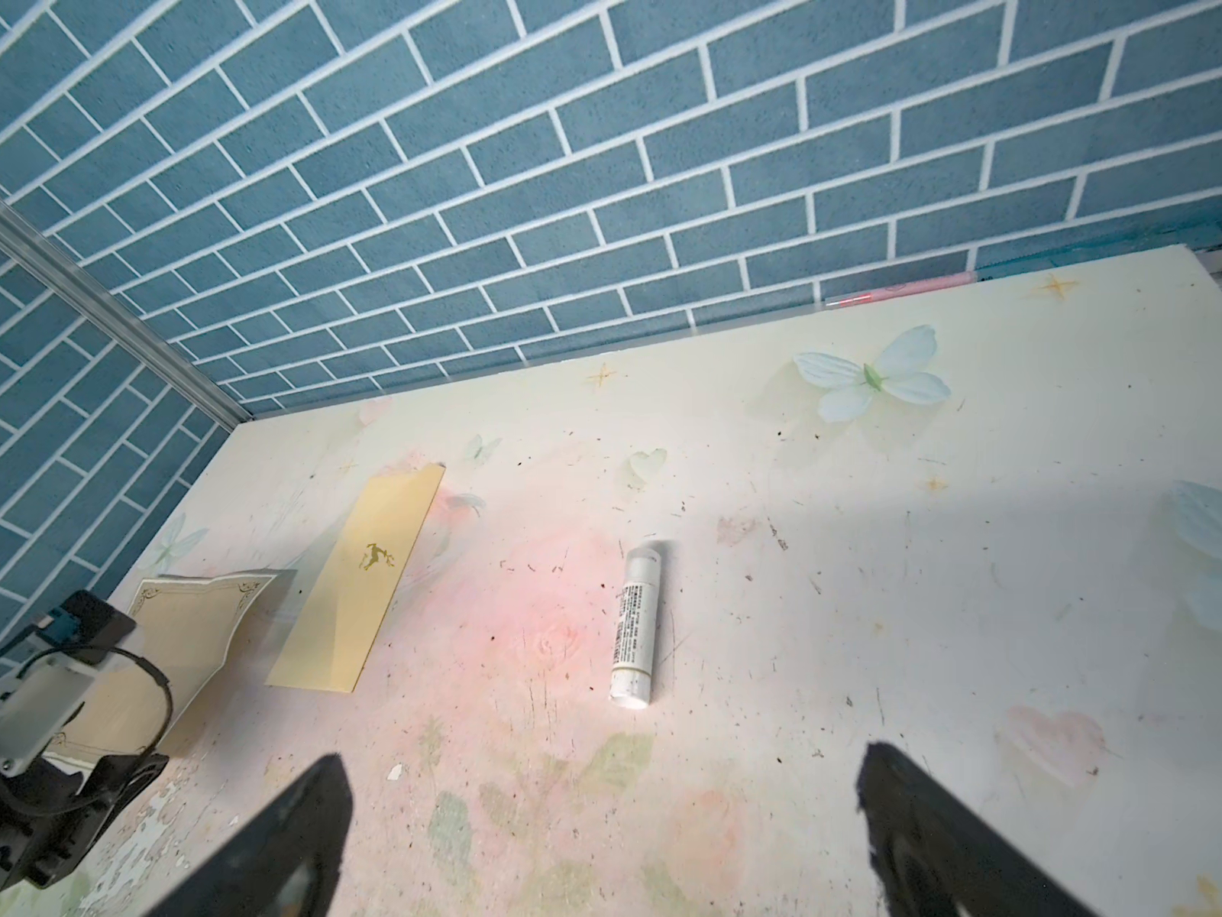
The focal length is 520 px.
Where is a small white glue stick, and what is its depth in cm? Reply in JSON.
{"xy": [644, 562], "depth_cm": 36.4}
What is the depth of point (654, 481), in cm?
43.3
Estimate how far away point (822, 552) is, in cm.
34.3
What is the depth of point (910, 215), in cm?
42.9
